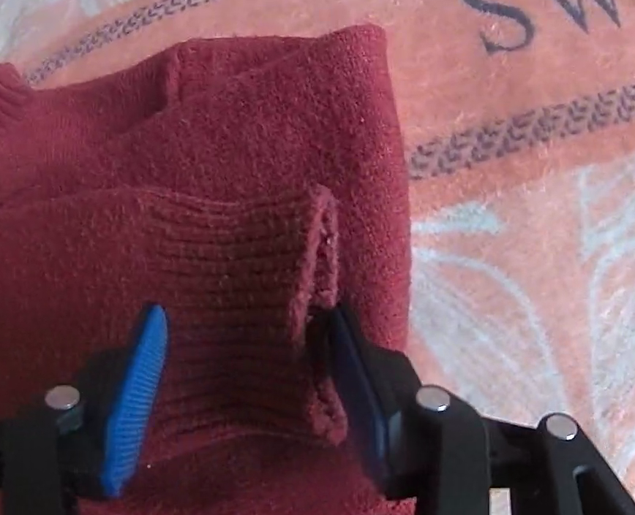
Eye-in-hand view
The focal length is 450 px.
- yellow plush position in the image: No yellow plush in this image
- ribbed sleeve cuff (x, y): 243,266
